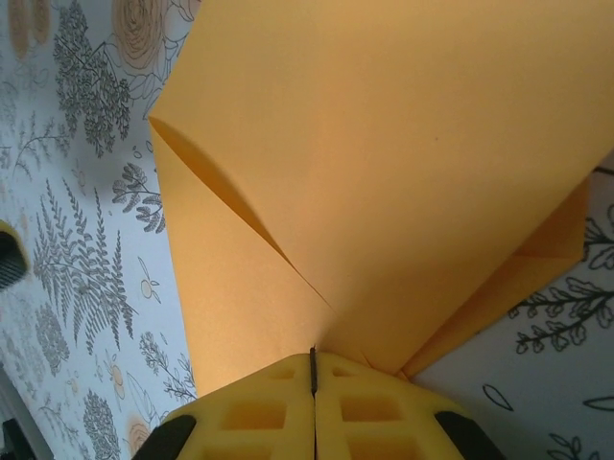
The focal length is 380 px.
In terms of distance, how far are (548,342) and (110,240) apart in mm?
171

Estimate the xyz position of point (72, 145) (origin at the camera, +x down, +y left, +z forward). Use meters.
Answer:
(-0.043, 0.119, 0.186)

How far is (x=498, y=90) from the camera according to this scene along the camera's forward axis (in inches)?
2.32

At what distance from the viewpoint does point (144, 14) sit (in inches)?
5.01

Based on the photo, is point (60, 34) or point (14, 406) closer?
point (60, 34)

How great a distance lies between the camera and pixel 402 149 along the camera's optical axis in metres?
0.071

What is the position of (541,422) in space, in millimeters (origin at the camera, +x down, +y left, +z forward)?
(33, -40, 63)

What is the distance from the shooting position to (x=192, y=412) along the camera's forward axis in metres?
0.064

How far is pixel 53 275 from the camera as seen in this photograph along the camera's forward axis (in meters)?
0.237

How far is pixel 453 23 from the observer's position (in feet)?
0.204

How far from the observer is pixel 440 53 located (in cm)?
6.4

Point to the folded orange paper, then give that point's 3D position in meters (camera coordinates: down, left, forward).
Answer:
(384, 163), at (-0.013, -0.015, 0.073)

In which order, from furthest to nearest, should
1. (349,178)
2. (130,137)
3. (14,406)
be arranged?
(14,406) → (130,137) → (349,178)

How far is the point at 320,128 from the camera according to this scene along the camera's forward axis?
0.082 meters

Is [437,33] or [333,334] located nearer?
[437,33]

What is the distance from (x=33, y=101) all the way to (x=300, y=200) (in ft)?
0.715
